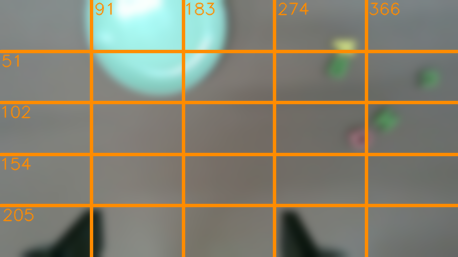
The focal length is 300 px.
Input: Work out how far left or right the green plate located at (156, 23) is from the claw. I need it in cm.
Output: left by 7.0 centimetres
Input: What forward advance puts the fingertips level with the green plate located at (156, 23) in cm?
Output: 30.3 centimetres
